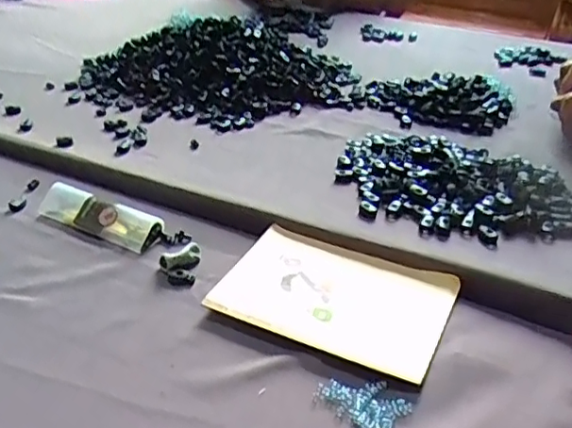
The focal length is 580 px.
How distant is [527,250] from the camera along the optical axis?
61.6cm

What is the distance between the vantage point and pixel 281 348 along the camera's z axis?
1.673 feet

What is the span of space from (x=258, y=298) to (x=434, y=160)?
301 mm

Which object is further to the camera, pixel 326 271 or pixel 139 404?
pixel 326 271

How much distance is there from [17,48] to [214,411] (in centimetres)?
105.3

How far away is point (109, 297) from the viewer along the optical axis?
56.7cm

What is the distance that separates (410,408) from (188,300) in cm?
23.3

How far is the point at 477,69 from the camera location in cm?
107.9

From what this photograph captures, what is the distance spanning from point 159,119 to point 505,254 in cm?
53.5

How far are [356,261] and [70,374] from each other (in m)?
0.290

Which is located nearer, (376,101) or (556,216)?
(556,216)

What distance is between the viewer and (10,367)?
1.628 feet

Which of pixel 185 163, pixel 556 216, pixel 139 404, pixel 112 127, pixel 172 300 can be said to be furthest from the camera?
pixel 112 127

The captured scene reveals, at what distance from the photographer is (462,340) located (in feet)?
1.671

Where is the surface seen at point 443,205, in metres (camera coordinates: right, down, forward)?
(0.176, -0.010, 0.652)

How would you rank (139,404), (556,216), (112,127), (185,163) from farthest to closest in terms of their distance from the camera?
(112,127) → (185,163) → (556,216) → (139,404)

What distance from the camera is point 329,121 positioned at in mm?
872

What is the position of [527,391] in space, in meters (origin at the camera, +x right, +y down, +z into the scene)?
(0.195, 0.144, 0.471)

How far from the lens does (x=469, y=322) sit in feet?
1.763

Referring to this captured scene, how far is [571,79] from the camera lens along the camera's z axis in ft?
2.704

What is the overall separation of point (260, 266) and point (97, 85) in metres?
0.563

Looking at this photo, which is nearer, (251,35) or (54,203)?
(54,203)

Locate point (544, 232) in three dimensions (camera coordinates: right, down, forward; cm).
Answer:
(27.4, 2.0, 61.9)
